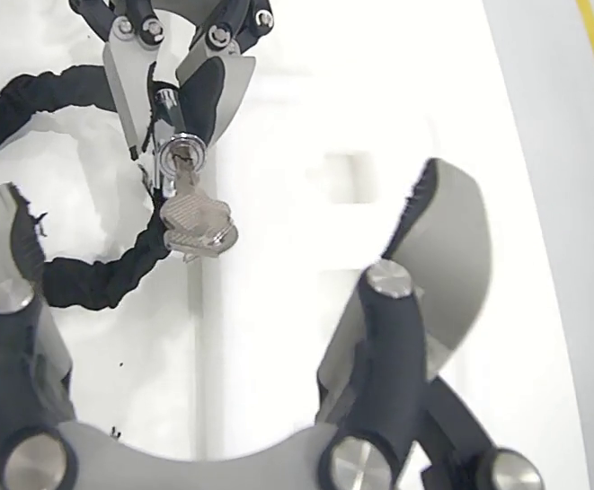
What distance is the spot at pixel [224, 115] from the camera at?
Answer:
About 6.9 inches.
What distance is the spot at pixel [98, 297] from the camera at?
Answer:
About 10.4 inches.
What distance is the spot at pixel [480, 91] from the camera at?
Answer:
About 17.1 inches.
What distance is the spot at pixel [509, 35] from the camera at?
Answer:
About 57.5 inches.
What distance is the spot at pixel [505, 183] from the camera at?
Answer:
About 17.4 inches.
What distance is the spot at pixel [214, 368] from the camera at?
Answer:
About 11.1 inches.
